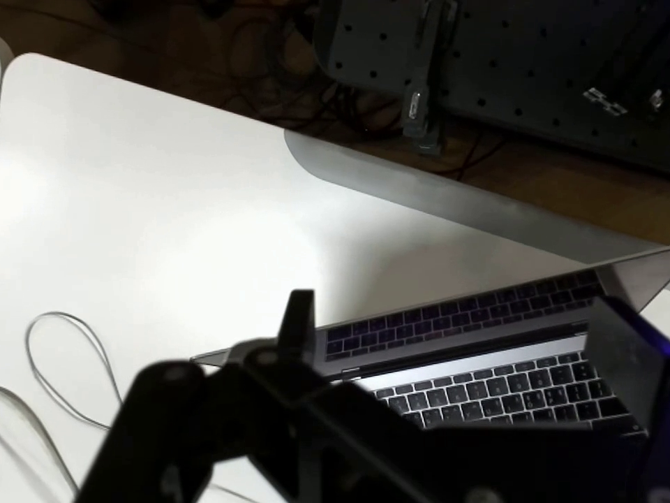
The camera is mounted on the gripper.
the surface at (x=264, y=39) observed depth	51.2 in
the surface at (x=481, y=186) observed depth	47.0 in
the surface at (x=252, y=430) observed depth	4.6 in
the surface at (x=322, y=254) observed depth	19.9 in
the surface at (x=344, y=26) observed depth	17.0 in
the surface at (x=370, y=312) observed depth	19.8 in
